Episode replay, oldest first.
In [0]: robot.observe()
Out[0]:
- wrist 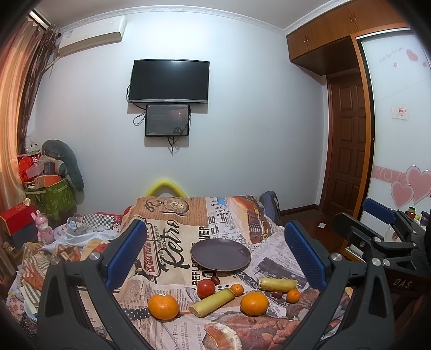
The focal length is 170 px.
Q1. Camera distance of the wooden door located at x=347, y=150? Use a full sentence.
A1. In this image, the depth of the wooden door located at x=347, y=150 is roughly 1.59 metres.

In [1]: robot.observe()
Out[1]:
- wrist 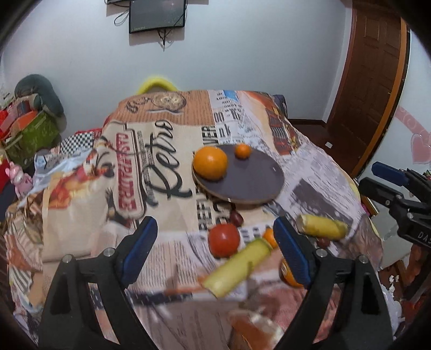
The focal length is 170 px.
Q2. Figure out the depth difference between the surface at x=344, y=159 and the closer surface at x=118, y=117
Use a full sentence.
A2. Compared with the surface at x=118, y=117, the surface at x=344, y=159 is farther from the lens by 1.01 metres.

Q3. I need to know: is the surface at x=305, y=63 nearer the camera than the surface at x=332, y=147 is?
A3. Yep

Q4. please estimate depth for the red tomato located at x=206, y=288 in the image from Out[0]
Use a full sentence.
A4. By my estimate, the red tomato located at x=206, y=288 in the image from Out[0] is 0.33 metres from the camera.

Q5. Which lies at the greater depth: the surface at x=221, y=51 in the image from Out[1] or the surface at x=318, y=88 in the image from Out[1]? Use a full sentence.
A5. Of the surface at x=221, y=51 in the image from Out[1] and the surface at x=318, y=88 in the image from Out[1], the one with the larger depth is the surface at x=318, y=88 in the image from Out[1].

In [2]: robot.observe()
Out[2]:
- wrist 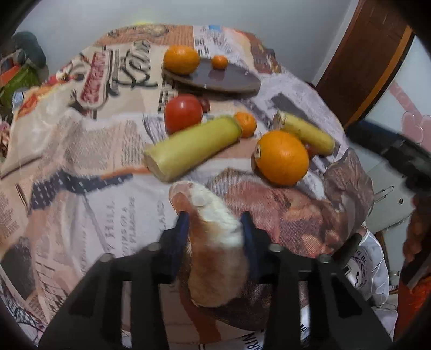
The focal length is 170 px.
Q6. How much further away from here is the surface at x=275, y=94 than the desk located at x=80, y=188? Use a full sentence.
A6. Depth-wise, the surface at x=275, y=94 exceeds the desk located at x=80, y=188 by 0.17 metres.

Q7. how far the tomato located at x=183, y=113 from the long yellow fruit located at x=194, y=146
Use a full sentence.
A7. distance from the tomato located at x=183, y=113 to the long yellow fruit located at x=194, y=146 is roughly 0.04 metres

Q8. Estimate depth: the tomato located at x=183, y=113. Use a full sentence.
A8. The camera is separated from the tomato located at x=183, y=113 by 0.17 metres.

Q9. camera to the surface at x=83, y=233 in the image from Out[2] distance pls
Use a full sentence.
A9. The distance from the camera to the surface at x=83, y=233 in the image from Out[2] is 0.11 metres.

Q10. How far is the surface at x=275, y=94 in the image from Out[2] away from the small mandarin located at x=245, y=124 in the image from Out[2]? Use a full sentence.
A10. Taking depth into account, the surface at x=275, y=94 in the image from Out[2] and the small mandarin located at x=245, y=124 in the image from Out[2] are 0.17 metres apart.

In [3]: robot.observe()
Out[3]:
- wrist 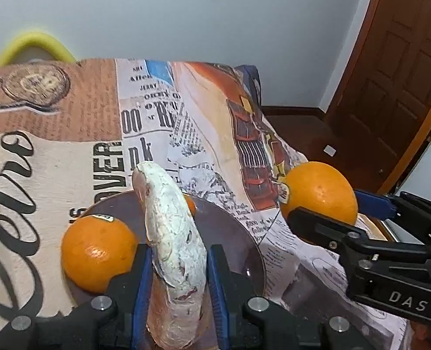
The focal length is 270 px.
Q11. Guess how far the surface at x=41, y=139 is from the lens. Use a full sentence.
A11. The surface at x=41, y=139 appears at a camera distance of 0.32 metres.

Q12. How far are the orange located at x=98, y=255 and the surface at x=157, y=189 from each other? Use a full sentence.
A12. Measured point to point, the orange located at x=98, y=255 and the surface at x=157, y=189 are 0.10 metres apart.

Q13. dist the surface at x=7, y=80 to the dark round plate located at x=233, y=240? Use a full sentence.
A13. As the crow flies, the surface at x=7, y=80 to the dark round plate located at x=233, y=240 is 0.44 metres.

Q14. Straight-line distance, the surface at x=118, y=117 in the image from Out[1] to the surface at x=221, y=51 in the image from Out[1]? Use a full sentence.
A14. Between the surface at x=118, y=117 in the image from Out[1] and the surface at x=221, y=51 in the image from Out[1], the distance is 1.08 metres.

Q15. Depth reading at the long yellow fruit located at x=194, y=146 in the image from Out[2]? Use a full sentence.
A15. Looking through the camera, the long yellow fruit located at x=194, y=146 in the image from Out[2] is about 0.15 metres away.

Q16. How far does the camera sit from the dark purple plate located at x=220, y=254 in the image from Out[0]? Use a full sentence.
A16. Looking through the camera, the dark purple plate located at x=220, y=254 in the image from Out[0] is about 0.51 metres away.

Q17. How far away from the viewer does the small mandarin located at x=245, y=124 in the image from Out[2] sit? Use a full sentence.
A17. The camera is separated from the small mandarin located at x=245, y=124 in the image from Out[2] by 0.19 metres.

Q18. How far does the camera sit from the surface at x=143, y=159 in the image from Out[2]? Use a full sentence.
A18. The distance from the camera to the surface at x=143, y=159 in the image from Out[2] is 0.16 metres.

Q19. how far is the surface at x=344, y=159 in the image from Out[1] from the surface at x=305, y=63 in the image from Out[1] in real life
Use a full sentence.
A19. The real-world distance between the surface at x=305, y=63 in the image from Out[1] and the surface at x=344, y=159 in the image from Out[1] is approximately 1.13 metres.

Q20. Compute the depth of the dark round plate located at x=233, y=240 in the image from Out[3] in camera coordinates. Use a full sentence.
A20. The camera is separated from the dark round plate located at x=233, y=240 in the image from Out[3] by 0.29 metres.

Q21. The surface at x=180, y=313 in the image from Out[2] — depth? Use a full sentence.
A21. The surface at x=180, y=313 in the image from Out[2] has a depth from the camera of 0.09 metres.

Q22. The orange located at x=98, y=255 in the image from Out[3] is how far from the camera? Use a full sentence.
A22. The orange located at x=98, y=255 in the image from Out[3] is at a depth of 0.18 metres.

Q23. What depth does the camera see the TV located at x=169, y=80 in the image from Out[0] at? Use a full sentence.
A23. Measured from the camera, the TV located at x=169, y=80 in the image from Out[0] is 1.28 metres away.

